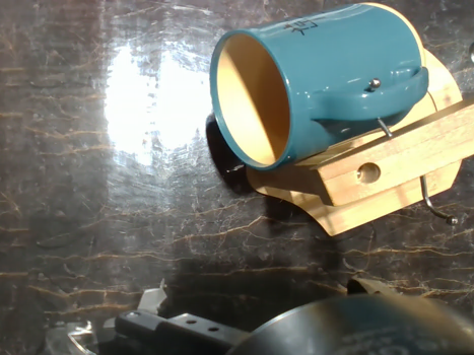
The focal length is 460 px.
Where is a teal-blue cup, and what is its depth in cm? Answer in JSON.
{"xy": [320, 72], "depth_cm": 23.2}
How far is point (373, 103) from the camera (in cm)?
21.4
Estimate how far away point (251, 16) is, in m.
0.419
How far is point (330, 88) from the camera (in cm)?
23.2
